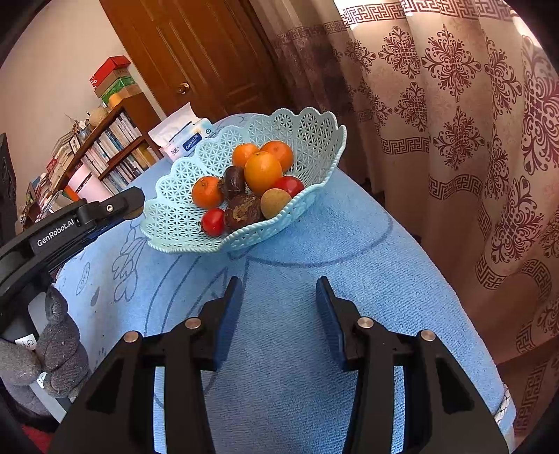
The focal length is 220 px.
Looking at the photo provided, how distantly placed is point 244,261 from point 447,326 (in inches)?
5.96

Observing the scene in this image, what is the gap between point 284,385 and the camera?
0.305 feet

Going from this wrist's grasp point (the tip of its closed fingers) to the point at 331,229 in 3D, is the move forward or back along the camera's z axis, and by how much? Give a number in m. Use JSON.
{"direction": "forward", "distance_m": 0.028}

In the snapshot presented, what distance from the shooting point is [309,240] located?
0.524 ft

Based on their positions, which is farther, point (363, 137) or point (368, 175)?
point (368, 175)

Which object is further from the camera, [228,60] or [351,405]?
[228,60]

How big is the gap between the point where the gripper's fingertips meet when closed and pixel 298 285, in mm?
15

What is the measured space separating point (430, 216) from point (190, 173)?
531mm

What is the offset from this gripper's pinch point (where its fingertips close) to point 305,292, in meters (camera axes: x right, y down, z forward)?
(0.017, 0.004, 0.001)

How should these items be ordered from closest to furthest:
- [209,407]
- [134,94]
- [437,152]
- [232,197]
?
[209,407] < [232,197] < [437,152] < [134,94]

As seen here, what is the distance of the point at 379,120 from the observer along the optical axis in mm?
499

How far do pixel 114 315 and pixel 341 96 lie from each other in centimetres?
97.4

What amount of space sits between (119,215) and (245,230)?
100mm

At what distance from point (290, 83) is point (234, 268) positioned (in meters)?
0.970

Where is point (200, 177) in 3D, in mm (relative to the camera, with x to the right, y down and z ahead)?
(-99, -66, 257)

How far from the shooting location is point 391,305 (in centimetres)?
10.1

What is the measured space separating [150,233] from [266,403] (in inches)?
6.23

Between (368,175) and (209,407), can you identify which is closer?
(209,407)

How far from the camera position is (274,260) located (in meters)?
0.160

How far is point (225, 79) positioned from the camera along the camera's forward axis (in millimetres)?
1007

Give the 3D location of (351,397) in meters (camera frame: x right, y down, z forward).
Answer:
(0.036, 0.082, 0.076)

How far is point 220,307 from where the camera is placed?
8.9cm

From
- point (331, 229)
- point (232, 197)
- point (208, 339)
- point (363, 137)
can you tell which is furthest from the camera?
point (363, 137)

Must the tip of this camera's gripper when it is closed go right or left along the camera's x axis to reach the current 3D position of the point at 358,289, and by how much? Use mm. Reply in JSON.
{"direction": "right", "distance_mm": 47}

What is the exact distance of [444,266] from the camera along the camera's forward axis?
0.518 metres

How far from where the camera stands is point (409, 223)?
70.9 cm

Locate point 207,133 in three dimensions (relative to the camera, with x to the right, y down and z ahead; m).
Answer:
(-0.160, -0.218, 0.439)
